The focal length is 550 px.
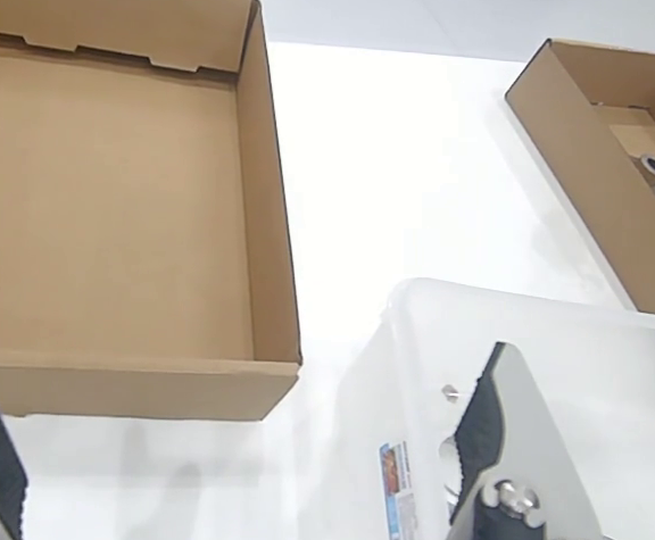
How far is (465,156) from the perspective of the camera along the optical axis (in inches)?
20.66

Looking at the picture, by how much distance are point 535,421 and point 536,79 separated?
522 millimetres

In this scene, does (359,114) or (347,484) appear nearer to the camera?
(347,484)

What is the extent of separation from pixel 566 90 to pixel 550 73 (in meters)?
0.02

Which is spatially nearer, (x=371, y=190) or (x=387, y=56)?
(x=371, y=190)

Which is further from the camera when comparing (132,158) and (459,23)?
(459,23)

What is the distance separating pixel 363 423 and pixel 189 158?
228mm

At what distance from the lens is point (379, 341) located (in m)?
0.29

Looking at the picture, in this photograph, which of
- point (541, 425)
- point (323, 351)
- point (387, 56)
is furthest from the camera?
point (387, 56)

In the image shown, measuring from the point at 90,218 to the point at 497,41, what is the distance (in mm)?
1705

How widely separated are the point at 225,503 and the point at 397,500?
90 mm

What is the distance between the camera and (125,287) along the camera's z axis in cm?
32.4

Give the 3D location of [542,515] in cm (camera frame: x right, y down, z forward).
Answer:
(3.2, 3.7, 8.7)

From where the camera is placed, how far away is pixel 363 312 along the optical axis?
0.39 m

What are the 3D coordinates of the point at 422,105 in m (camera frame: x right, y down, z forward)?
(0.083, -0.149, 0.544)

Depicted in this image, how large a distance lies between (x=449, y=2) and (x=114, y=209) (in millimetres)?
1724

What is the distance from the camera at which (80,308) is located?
30.4 centimetres

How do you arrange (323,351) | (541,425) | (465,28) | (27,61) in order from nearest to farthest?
(541,425)
(323,351)
(27,61)
(465,28)

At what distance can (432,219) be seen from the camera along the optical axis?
0.46 m

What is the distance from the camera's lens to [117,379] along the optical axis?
23.1cm

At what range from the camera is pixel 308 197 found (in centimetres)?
43.0

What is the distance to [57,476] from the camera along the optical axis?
0.815 ft

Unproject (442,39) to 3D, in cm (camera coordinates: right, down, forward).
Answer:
(31.0, -64.1, 168.7)
